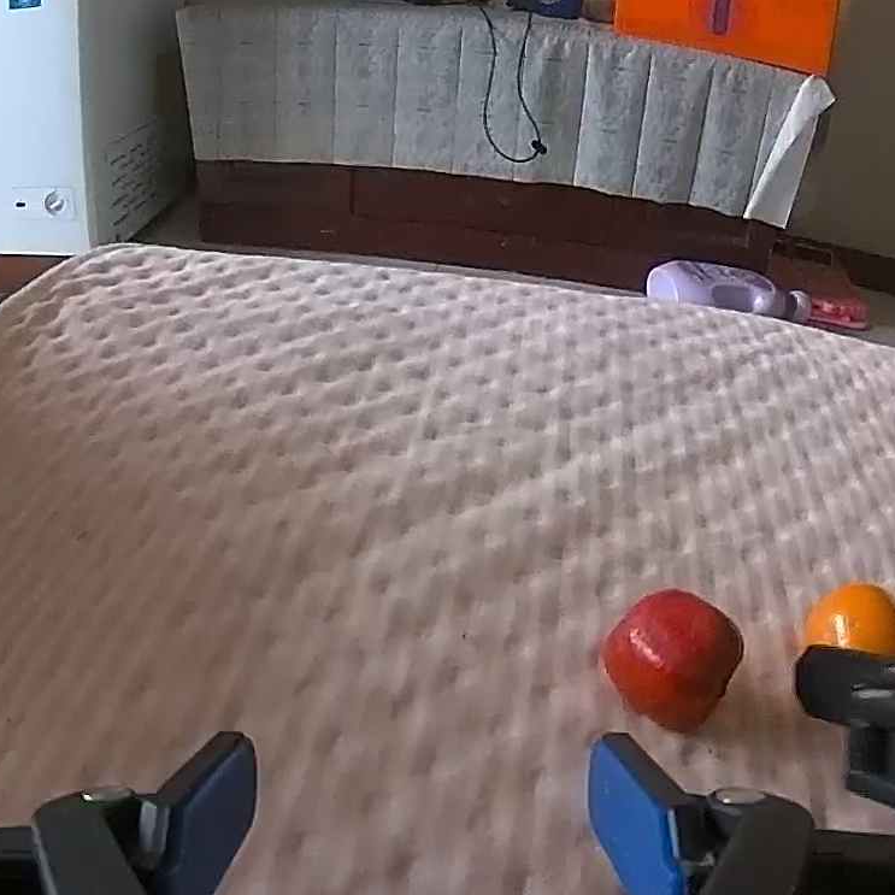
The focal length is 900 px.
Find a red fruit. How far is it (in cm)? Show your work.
Pixel: (670, 653)
Opposite edges: (635, 711), (707, 602)
Size in the image = √((707 − 635)² + (711 − 602)²) = 131 px
True size ≈ 3.3 cm
Depth = focal length × true size ÷ size in the image = 900 × 3.3 ÷ 131 = 22.7 cm
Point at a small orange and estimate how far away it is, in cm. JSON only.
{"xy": [858, 616], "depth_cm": 23.0}
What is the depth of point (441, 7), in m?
1.51
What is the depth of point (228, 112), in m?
1.61
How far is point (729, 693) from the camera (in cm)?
24.0
